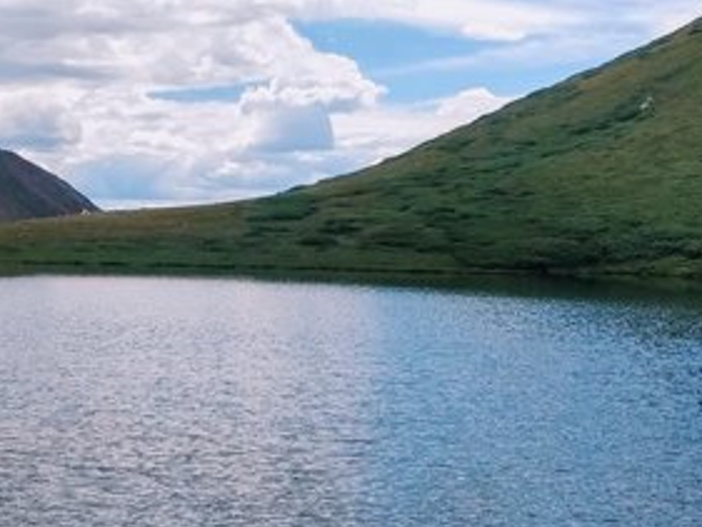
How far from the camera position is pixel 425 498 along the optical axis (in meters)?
49.8

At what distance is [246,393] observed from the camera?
76362 mm

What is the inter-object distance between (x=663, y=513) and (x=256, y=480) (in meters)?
15.3

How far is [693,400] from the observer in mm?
76355

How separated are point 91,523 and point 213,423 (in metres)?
21.3

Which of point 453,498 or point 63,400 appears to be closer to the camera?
point 453,498

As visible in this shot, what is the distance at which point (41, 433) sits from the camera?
196 ft

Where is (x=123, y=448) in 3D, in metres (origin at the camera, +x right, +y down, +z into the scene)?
(-10.28, 8.37, 57.23)

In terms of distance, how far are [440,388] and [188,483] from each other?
31201 mm

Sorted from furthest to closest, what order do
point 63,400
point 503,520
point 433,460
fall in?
point 63,400, point 433,460, point 503,520

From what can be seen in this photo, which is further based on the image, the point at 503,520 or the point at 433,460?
the point at 433,460

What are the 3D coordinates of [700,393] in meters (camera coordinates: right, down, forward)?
(20.07, 7.55, 79.25)

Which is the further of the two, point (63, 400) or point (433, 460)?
point (63, 400)

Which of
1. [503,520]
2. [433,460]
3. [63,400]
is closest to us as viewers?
[503,520]

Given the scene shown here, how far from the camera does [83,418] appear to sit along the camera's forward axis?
64536 millimetres

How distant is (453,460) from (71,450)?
659 inches

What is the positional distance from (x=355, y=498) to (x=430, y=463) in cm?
776

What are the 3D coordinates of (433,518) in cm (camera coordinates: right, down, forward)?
(279, 904, 4678)

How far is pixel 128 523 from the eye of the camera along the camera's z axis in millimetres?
44135

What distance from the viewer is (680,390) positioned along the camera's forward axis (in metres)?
80.1

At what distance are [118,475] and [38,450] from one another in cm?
617

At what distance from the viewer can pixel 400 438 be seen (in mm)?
62265

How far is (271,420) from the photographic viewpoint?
66891 millimetres
